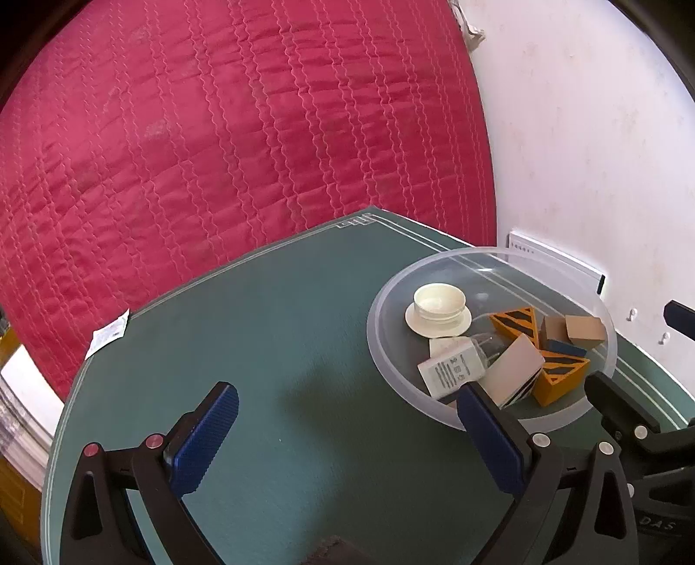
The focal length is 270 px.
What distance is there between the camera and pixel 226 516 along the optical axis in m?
0.13

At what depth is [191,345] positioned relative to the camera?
1.042ft

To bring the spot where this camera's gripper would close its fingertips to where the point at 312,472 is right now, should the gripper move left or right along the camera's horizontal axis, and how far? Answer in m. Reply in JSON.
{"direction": "left", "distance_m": 0.026}

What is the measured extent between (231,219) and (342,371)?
1.538 feet

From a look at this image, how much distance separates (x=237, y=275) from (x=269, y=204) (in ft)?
0.64

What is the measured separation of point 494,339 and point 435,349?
61 millimetres

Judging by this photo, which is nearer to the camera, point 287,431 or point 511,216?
point 287,431

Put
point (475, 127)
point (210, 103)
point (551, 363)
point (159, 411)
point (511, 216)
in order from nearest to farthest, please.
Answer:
point (551, 363)
point (159, 411)
point (210, 103)
point (475, 127)
point (511, 216)

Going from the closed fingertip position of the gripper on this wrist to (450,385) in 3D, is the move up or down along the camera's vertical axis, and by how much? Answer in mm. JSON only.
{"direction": "down", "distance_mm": 19}

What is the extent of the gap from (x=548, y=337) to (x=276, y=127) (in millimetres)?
605

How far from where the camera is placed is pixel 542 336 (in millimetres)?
186

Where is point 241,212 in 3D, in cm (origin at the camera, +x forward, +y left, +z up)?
(53.6, 24.2, 20.7)

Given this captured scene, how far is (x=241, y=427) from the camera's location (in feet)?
0.66

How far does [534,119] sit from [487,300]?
705 millimetres

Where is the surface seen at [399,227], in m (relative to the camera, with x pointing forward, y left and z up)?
(0.467, -0.091, 0.143)

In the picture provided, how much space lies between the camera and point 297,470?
0.16 m

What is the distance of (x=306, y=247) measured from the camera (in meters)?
0.49

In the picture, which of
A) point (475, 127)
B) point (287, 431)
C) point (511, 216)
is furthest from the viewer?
point (511, 216)

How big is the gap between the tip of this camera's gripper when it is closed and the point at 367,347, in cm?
12.0

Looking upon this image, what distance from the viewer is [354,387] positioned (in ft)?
0.70

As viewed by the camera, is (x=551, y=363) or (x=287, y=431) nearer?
(x=551, y=363)

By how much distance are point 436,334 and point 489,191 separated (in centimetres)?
78.4

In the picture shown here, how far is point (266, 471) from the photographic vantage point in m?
0.16

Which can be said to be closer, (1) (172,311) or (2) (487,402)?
(2) (487,402)

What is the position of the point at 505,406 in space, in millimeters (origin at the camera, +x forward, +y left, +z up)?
(159, -111, -72)

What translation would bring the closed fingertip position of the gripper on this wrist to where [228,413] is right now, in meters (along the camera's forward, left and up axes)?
(-0.039, 0.047, -0.007)

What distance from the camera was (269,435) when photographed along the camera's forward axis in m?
0.19
